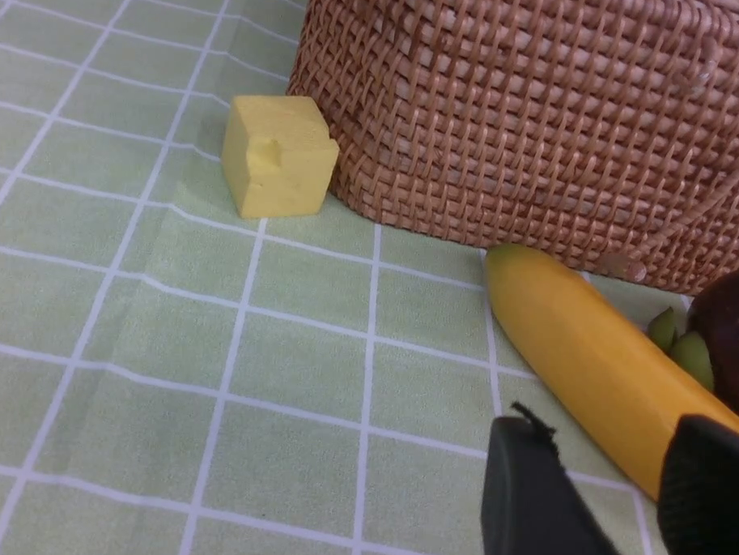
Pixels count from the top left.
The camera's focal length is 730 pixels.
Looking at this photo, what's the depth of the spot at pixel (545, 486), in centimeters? 9.1cm, roughly.
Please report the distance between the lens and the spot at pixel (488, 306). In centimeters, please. The depth is 29.2cm.
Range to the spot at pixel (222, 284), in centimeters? It's roughly 25.7cm from the lens.
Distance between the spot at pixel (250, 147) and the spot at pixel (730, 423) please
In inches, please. Somewhere around 7.2in.
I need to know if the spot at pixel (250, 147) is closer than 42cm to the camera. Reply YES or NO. YES
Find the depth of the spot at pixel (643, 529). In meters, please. Estimated at 0.243m.
